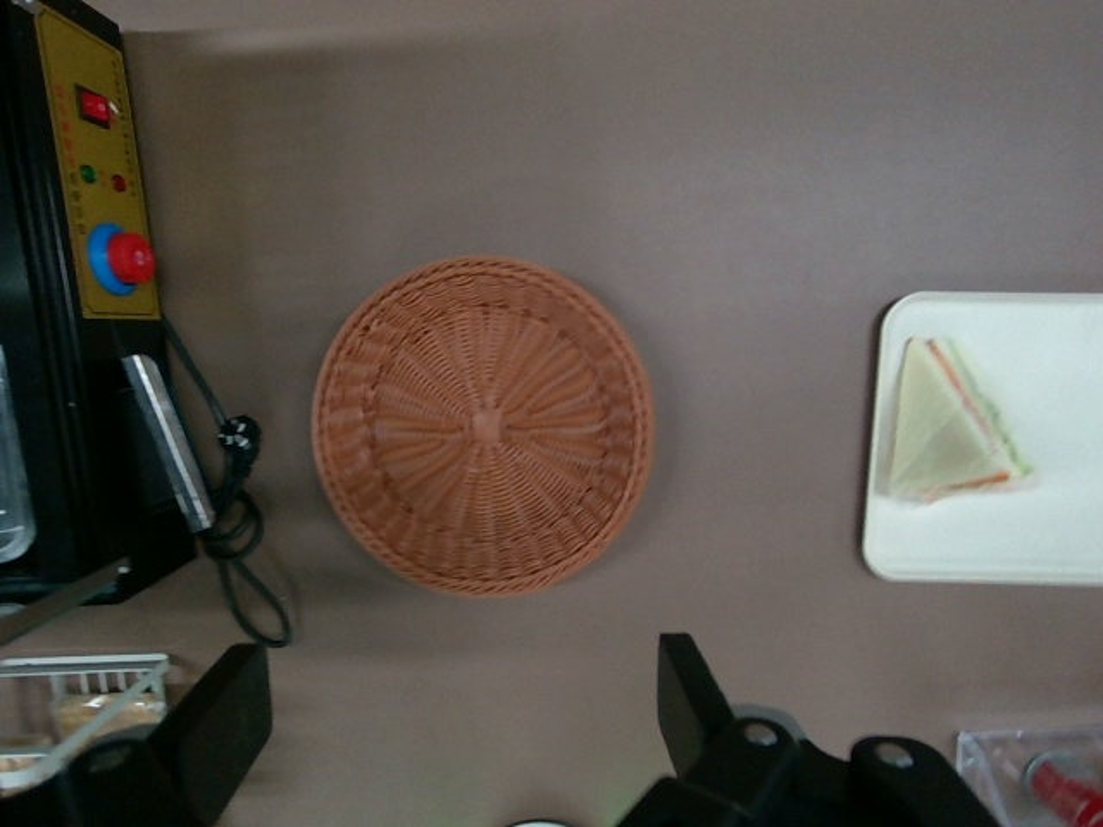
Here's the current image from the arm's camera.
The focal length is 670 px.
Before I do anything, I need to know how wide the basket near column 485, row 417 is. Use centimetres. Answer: 29.2 centimetres
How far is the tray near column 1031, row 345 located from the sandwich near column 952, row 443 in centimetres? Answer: 11.0 centimetres
